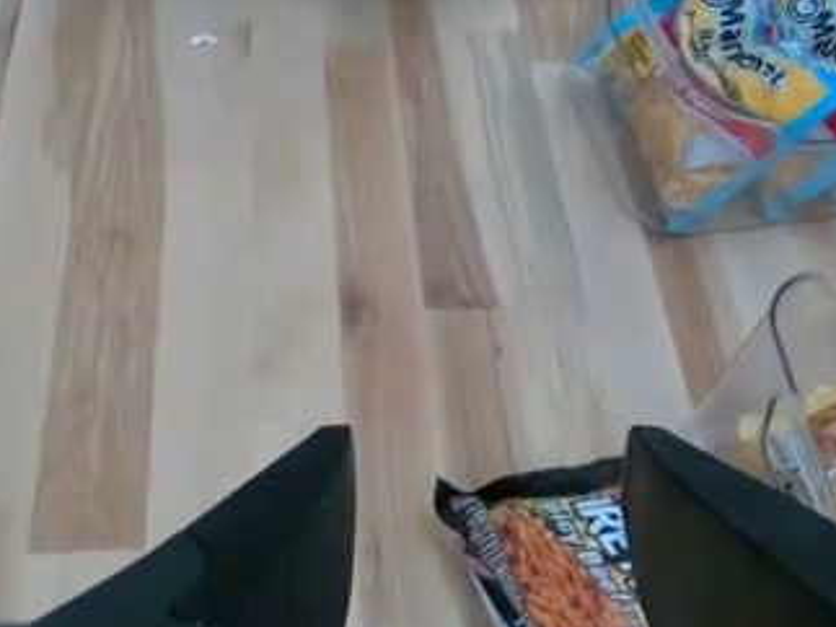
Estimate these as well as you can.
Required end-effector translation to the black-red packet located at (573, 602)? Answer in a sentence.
The gripper-frame move from the fingertips to the black-red packet located at (573, 602) is 1.9 in right, 6.2 in down and 6.5 in forward.
